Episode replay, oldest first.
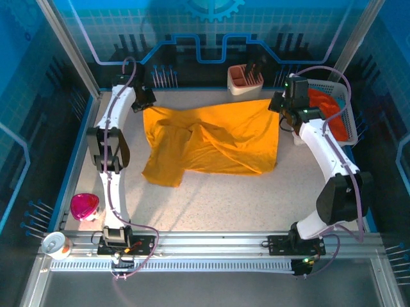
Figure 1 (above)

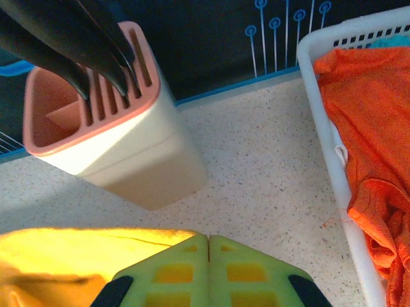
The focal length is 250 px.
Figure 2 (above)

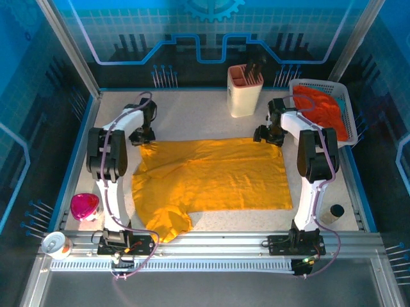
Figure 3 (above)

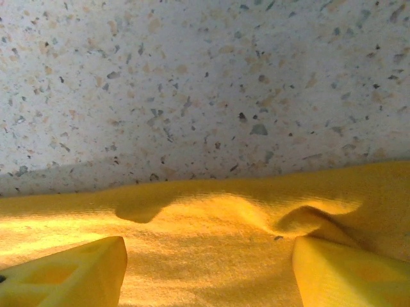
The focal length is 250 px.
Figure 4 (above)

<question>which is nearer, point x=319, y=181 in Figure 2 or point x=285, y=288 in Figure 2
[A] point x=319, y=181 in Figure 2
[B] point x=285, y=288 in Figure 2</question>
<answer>B</answer>
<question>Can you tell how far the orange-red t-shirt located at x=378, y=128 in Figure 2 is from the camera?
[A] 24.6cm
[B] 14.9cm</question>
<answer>A</answer>
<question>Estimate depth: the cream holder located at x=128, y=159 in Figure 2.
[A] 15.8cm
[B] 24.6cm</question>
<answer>B</answer>
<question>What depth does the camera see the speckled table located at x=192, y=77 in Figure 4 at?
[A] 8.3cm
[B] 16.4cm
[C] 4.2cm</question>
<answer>A</answer>
